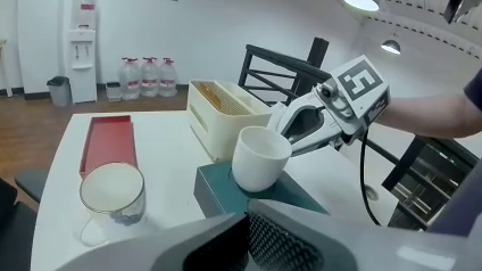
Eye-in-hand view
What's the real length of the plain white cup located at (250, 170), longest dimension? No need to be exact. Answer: 10 centimetres
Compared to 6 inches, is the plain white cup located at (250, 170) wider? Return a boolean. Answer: false
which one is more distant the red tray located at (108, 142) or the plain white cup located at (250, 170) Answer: the red tray
